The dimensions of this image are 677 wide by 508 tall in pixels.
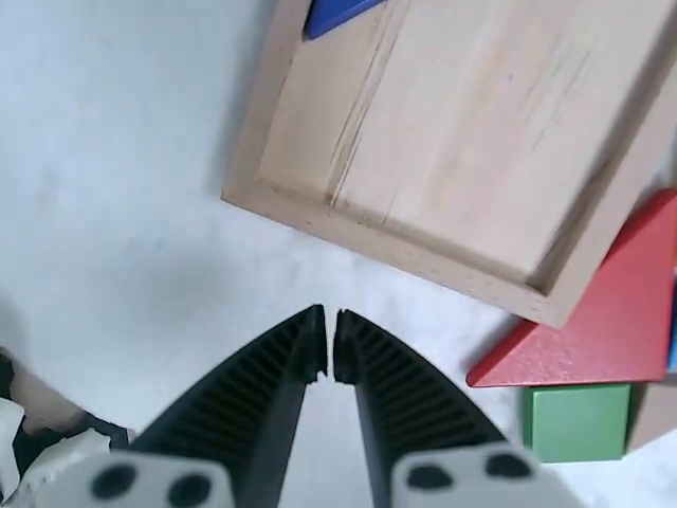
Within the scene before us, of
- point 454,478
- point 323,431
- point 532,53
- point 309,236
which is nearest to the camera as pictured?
point 454,478

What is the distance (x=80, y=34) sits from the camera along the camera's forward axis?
15.0 centimetres

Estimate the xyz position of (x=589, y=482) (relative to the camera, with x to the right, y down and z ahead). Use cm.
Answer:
(10.1, 9.6, 20.1)

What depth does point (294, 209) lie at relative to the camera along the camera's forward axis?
6.34 inches

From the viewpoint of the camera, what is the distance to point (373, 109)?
0.504 ft

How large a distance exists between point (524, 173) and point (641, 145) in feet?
0.12

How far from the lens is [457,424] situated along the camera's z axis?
8.8cm

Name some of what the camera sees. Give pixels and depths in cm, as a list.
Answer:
- table (107, 159): 16.3 cm
- square wooden tray (476, 139): 15.6 cm
- red triangle (603, 329): 16.8 cm

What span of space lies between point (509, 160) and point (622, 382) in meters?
0.09

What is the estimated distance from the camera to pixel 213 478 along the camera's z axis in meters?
0.07

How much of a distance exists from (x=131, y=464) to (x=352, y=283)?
0.11 m

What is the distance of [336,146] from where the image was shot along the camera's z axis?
158 millimetres

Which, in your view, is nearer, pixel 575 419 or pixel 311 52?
pixel 311 52

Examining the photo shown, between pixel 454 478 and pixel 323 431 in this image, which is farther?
pixel 323 431

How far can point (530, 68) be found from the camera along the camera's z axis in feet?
0.49

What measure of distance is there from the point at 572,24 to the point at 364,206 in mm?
84

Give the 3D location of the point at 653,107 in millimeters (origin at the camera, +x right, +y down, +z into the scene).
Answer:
(95, -46, 149)

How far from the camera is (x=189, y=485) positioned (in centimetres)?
7.1
